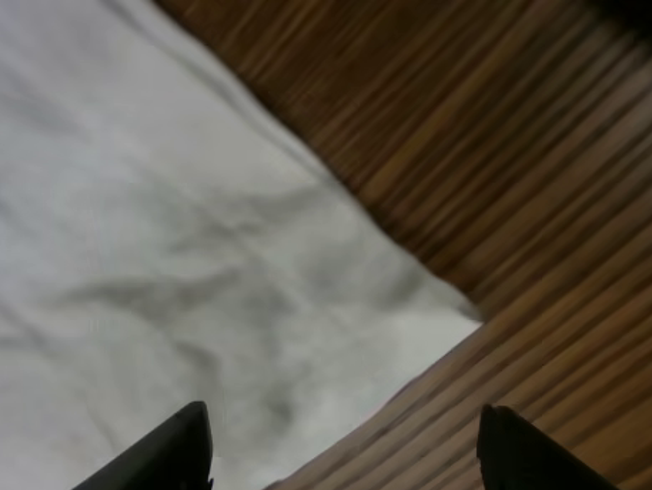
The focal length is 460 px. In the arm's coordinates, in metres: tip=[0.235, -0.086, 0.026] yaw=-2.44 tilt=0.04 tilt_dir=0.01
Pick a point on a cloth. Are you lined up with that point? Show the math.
Cloth: pixel (151, 269)
Where the gripper would land: (359, 334)
Gap right in the image ≈ -0.058 m
Gap up in the image ≈ 0.016 m
Image right, in the arm's axes = (cos(yaw), sin(yaw)) = (cos(-2.44), sin(-2.44)) = (-0.764, -0.645)
Image up, in the arm's axes = (-sin(yaw), cos(yaw)) = (0.645, -0.764)
Move = gap right * image right + gap up * image up = -0.058 * (-0.764, -0.645) + 0.016 * (0.645, -0.764) = (0.055, 0.025) m
New position = tip + move = (0.235, -0.086) + (0.055, 0.025) = (0.290, -0.061) m
Distance to move = sqrt(0.055^2 + 0.025^2) = 0.060 m
Lined up (within 0.02 m)? 0.060 >= 0.02, so no
